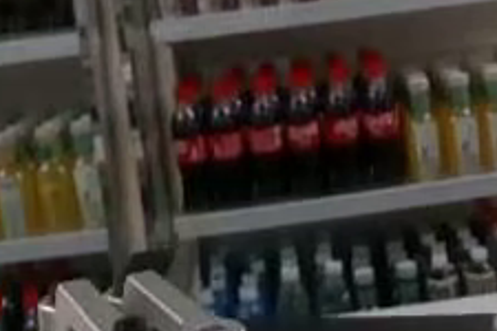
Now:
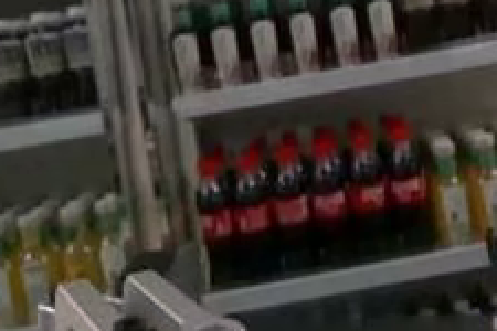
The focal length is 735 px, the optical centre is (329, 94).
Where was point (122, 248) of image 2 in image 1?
[96, 168]
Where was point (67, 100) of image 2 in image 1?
[45, 19]
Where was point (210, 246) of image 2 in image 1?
[184, 171]
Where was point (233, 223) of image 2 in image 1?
[206, 150]
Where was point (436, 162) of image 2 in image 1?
[410, 98]
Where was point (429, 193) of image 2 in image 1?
[402, 128]
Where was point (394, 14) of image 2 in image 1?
out of view
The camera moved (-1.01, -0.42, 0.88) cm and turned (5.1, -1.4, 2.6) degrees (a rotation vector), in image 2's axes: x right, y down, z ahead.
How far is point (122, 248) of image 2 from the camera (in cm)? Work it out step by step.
In image 1: (96, 168)
Lens distortion: small
Without the rotation = (96, 168) rotated by (-5.1, 1.4, -2.6) degrees = (118, 244)
Disparity in x = 118 − 122 = -4 px, too small to triangulate
Estimated depth ≈ 130.7 cm
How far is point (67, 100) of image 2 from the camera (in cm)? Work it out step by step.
In image 1: (45, 19)
Lens distortion: small
Without the rotation = (45, 19) rotated by (-5.1, 1.4, -2.6) degrees = (65, 97)
Disparity in y = 97 − 100 = -3 px, too small to triangulate
Estimated depth ≈ 136.2 cm
